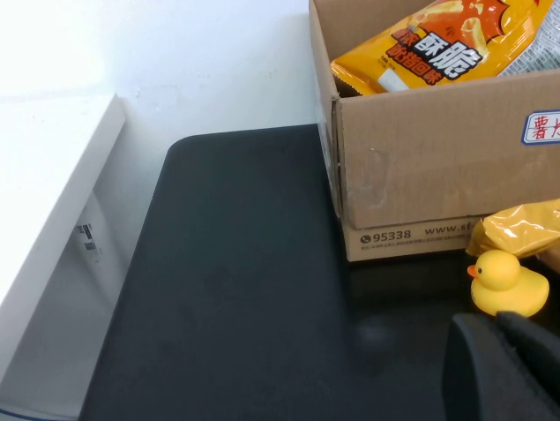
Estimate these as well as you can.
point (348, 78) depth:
20 in
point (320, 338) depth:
15 in
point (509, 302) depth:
15 in
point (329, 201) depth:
20 in
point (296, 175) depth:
22 in
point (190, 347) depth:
15 in
